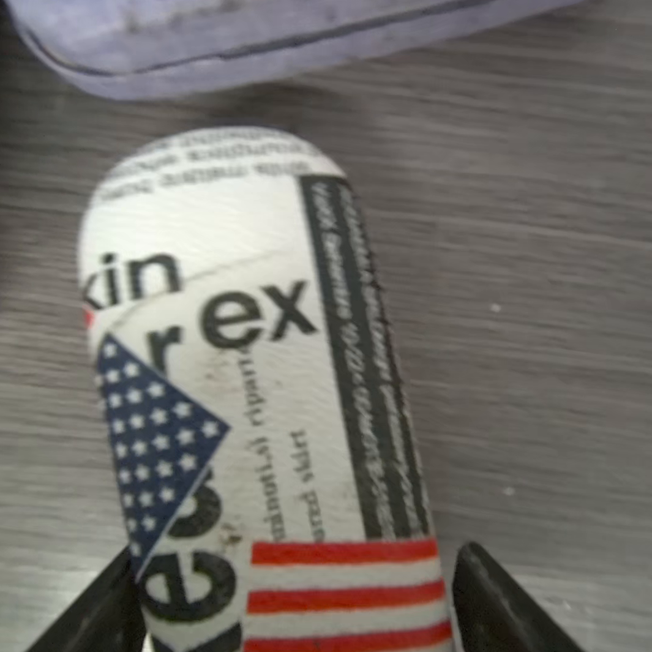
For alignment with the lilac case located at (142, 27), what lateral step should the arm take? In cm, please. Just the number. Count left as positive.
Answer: 3.2
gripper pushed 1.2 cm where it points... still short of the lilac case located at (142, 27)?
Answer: Yes
